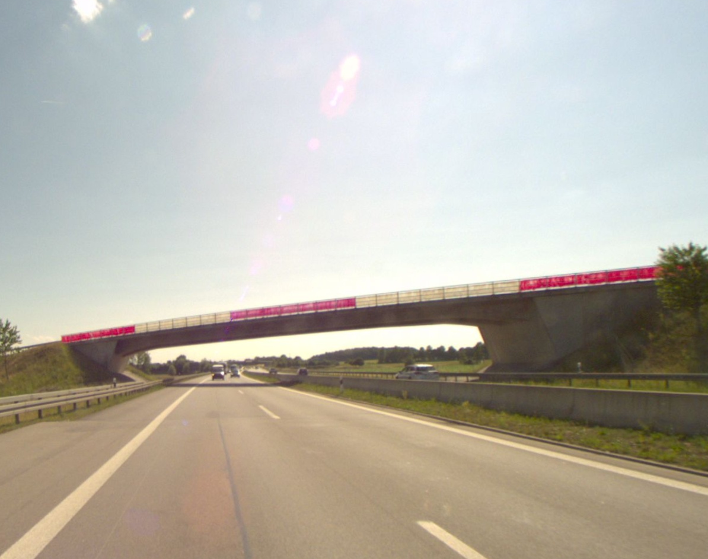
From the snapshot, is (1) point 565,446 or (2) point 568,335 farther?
(2) point 568,335

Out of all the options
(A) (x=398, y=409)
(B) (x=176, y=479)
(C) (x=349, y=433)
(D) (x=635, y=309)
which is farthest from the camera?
(D) (x=635, y=309)

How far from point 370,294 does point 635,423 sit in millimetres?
42128

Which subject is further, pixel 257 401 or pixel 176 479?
pixel 257 401

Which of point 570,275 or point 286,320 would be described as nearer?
point 570,275

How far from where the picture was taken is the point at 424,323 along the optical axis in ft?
199

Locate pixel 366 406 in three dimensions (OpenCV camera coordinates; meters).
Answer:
(0.40, 5.15, 22.51)

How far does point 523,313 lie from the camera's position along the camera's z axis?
52.2 m

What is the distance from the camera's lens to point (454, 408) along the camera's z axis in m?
18.3

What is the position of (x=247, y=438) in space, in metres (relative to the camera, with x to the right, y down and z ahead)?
(-2.47, 3.67, 12.14)

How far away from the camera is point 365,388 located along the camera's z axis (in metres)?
29.1

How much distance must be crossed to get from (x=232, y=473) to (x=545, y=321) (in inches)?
1802

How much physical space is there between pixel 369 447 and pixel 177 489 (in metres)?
5.04

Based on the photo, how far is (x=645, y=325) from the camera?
45.2 metres

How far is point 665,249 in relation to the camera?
4354cm

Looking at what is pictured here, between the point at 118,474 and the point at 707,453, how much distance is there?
9.21 m

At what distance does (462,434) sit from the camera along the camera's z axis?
1320 cm

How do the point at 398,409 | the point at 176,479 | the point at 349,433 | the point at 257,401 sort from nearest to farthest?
the point at 176,479 < the point at 349,433 < the point at 398,409 < the point at 257,401

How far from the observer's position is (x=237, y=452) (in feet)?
33.2

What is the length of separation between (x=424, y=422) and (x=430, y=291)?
3647cm

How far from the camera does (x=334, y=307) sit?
54.5m

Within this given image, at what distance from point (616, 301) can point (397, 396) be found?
103 feet

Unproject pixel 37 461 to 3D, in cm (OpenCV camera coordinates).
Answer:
(-590, 332, 871)
